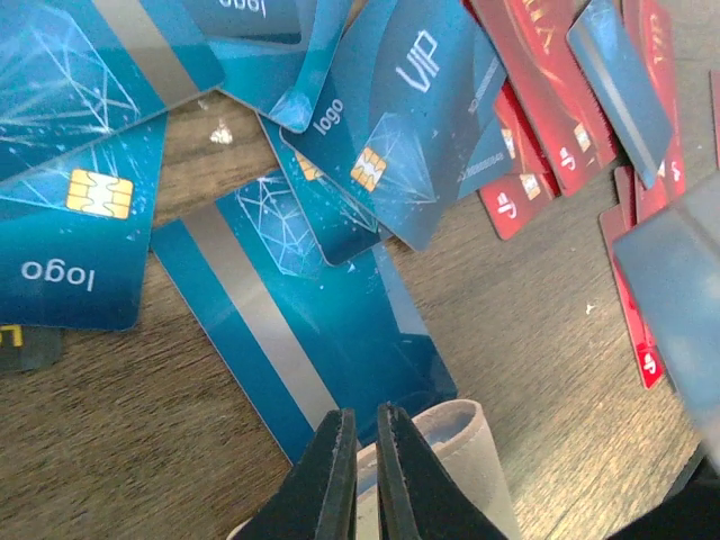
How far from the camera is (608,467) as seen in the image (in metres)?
0.183

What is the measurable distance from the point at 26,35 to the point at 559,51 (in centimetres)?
18.1

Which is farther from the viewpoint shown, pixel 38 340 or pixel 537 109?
pixel 537 109

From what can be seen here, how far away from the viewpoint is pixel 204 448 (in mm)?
97

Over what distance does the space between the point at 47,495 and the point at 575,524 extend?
0.569 ft

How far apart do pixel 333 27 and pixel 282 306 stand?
79mm

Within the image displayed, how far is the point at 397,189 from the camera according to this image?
13.0cm

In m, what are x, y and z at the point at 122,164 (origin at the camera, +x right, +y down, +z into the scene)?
(-0.051, -0.023, 0.091)

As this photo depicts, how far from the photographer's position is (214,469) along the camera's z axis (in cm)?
9.8

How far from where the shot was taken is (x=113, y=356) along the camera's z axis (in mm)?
89

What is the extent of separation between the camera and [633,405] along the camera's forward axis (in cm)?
19.7

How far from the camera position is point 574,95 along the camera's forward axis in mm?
185

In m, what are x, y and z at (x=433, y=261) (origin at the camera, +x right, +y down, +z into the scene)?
(0.022, -0.004, 0.138)

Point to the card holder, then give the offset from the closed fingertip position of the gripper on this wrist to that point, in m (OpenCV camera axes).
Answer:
[478, 456], offset (0.033, 0.018, 0.033)

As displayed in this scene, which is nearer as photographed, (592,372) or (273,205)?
(273,205)

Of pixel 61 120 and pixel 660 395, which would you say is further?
pixel 660 395

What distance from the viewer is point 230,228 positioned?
10.4 centimetres

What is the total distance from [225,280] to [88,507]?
0.052m
